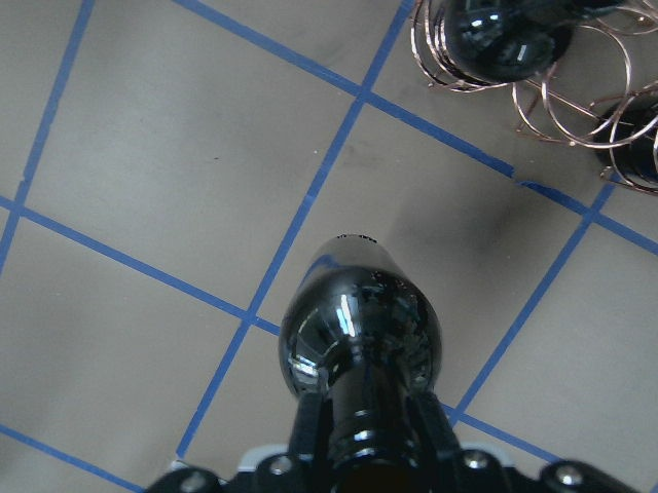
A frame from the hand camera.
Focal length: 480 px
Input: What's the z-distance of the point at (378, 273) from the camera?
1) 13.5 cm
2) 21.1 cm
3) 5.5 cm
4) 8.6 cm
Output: 2
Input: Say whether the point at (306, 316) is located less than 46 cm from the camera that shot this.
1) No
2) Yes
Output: 2
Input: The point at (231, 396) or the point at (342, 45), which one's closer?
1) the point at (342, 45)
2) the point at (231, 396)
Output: 1
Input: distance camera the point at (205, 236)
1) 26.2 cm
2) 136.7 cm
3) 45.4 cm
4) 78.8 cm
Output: 3
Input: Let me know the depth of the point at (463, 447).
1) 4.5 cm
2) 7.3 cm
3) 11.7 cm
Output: 3
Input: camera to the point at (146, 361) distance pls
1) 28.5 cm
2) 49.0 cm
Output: 2
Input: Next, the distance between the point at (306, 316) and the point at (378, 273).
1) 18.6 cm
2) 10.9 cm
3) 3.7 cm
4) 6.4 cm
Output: 3
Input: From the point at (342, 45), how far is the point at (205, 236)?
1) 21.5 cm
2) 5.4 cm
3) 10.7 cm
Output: 1
